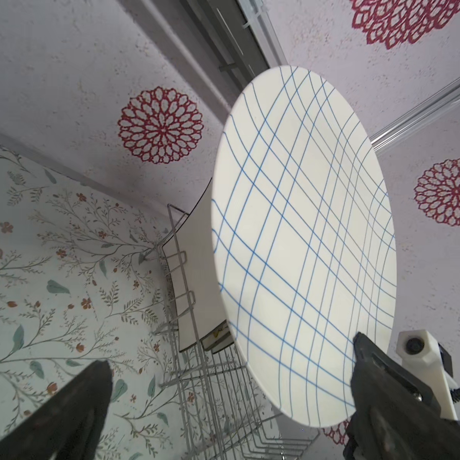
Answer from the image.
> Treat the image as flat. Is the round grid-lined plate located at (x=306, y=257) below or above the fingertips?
above
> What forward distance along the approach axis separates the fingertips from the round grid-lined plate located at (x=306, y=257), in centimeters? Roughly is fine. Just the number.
10
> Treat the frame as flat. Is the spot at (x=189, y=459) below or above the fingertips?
below
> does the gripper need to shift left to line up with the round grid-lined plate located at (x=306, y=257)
no
